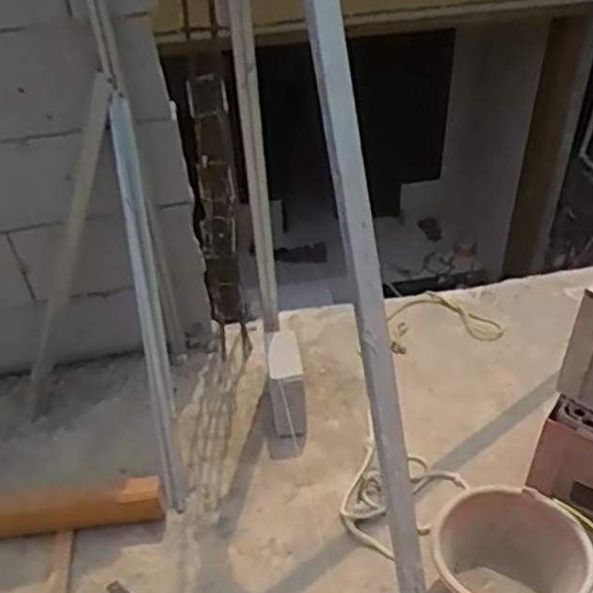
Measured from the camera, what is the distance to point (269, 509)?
5.277 ft

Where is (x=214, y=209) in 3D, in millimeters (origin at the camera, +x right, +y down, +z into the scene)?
(-182, -189, 1758)

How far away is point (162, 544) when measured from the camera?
157.5 centimetres

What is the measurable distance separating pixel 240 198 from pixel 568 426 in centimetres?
88.6

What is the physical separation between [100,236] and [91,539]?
2.173 ft

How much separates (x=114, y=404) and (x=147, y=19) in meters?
0.90

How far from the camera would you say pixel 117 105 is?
1530 millimetres

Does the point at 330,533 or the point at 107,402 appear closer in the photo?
the point at 330,533

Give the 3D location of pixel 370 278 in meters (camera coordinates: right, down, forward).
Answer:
(0.102, -0.020, 1.020)

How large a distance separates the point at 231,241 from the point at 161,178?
25.7 cm

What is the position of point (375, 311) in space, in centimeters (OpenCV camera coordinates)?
(11.1, 2.5, 103.3)

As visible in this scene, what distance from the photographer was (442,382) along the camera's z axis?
184.9 cm

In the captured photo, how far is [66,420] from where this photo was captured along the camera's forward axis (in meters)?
1.87

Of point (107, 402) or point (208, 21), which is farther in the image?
point (107, 402)

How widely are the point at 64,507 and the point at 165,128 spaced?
2.704 ft

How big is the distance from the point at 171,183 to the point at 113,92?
0.25 m

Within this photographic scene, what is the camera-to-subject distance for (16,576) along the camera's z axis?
1.58 metres

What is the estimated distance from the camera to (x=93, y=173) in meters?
1.59

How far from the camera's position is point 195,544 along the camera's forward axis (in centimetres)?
157.4

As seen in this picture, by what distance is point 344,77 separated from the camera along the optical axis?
99.7cm
